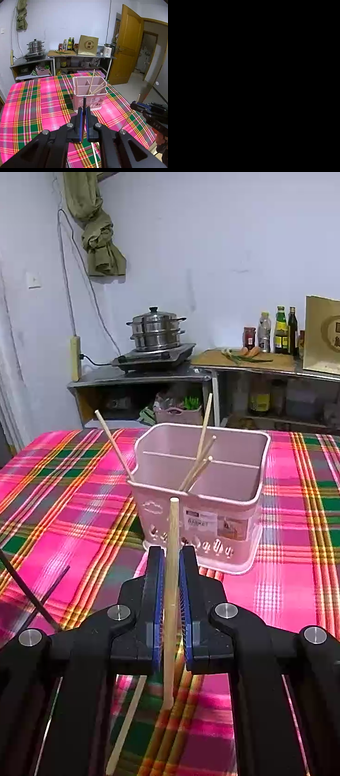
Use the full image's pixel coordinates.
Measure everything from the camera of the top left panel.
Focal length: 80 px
Q: Find which of the spot at pixel (x=59, y=64) and the spot at pixel (x=37, y=62) lies farther from the camera. Answer in a sentence.
A: From the camera's viewpoint, the farther of the spot at pixel (x=59, y=64) and the spot at pixel (x=37, y=62) is the spot at pixel (x=59, y=64).
Q: What's the straight distance from the spot at pixel (x=127, y=102) over to the spot at pixel (x=112, y=83) in centimeters? Roughly is fine. Answer in a sentence.
A: The actual distance between the spot at pixel (x=127, y=102) and the spot at pixel (x=112, y=83) is close to 146 centimeters.
Q: In this image, which is closer: the spot at pixel (x=23, y=78) or the spot at pixel (x=112, y=83)? Answer in a sentence.
A: Of the spot at pixel (x=23, y=78) and the spot at pixel (x=112, y=83), nearest the camera position is the spot at pixel (x=23, y=78).
Q: Quick one: the spot at pixel (x=127, y=102) or the spot at pixel (x=116, y=72), which is farther out from the camera? Answer in a sentence.
A: When the spot at pixel (x=116, y=72) and the spot at pixel (x=127, y=102) are compared by camera distance, the farther is the spot at pixel (x=116, y=72).
Q: How far away does the spot at pixel (x=97, y=118) sit from the point where this was shot in centimeters? Roughly is fine. Answer in a sentence.
A: The z-distance from the camera to the spot at pixel (x=97, y=118) is 9 centimeters.
